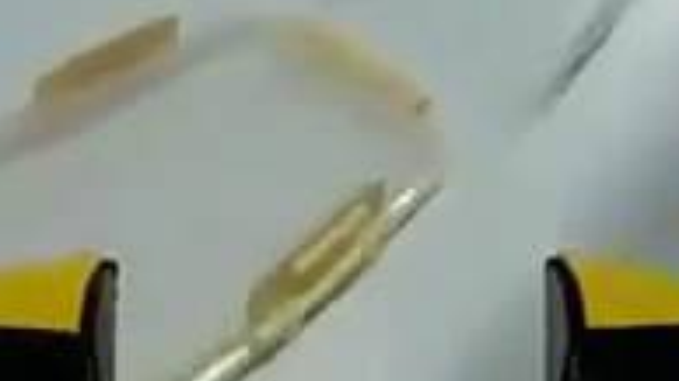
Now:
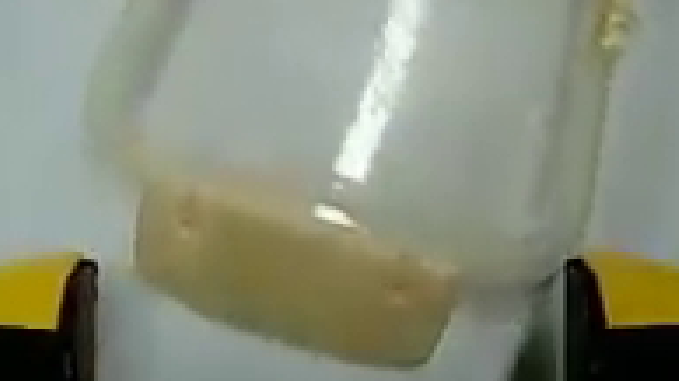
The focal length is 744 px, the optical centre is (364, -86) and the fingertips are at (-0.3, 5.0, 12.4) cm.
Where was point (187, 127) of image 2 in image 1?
out of view
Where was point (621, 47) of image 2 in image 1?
[247, 360]
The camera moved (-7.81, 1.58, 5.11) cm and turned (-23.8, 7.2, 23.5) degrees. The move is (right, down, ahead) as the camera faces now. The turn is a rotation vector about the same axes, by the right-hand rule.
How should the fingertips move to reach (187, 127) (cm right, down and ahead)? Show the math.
In image 1: out of view, so can't triangulate
Depth ~ 15.5 cm
Right of the camera ~ -3.9 cm
Down from the camera ~ 4.7 cm
From the fingertips = (right, down, depth) - fingertips = (-3.9, 4.7, 15.5) - (-0.3, 5.0, 12.4) = (-3.6, -0.3, 3.1) cm
Between the fingers? no
